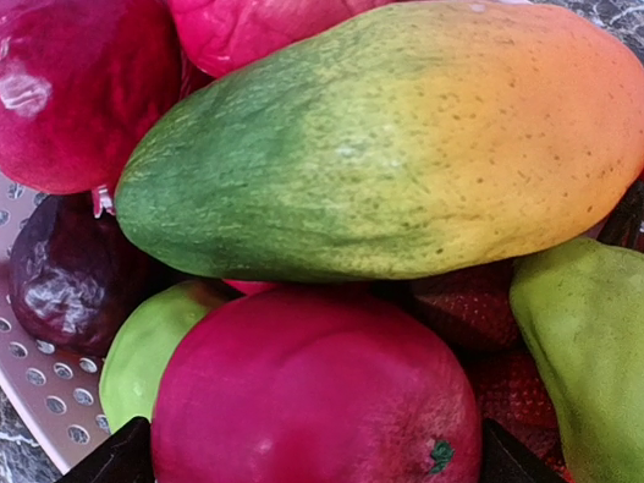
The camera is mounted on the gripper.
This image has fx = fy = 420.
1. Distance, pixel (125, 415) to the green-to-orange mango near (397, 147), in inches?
4.6 inches
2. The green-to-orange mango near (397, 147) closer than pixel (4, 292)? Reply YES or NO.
YES
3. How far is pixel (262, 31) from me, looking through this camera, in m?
0.085 metres
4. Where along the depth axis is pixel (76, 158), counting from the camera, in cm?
9.5 centimetres
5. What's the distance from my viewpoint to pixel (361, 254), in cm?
6.9 centimetres
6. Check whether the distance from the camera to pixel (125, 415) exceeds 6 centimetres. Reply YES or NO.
YES
